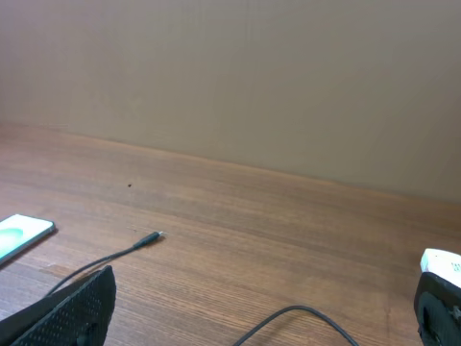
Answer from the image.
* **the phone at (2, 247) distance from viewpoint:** 37 cm
